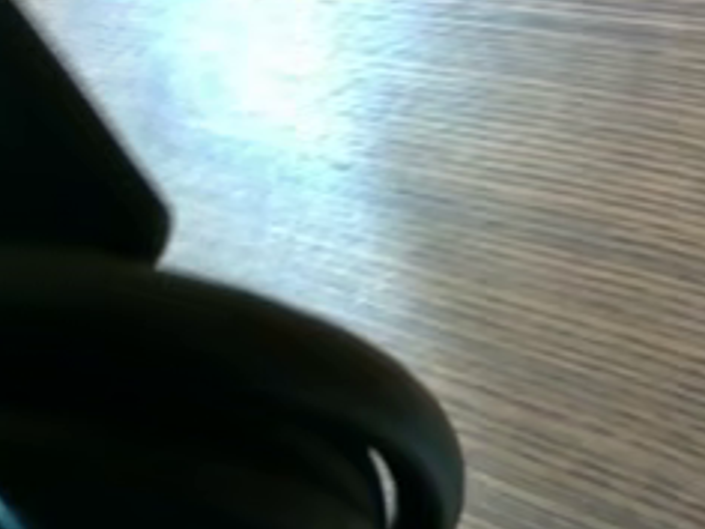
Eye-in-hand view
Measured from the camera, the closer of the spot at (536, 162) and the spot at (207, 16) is the spot at (536, 162).
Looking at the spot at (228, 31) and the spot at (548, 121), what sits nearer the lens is the spot at (548, 121).
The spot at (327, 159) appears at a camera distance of 25 centimetres.
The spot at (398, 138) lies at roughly 25 centimetres from the camera.
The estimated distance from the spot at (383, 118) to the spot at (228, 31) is 5 centimetres.
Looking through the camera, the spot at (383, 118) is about 25 centimetres away.
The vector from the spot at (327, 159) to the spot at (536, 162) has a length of 5 centimetres.
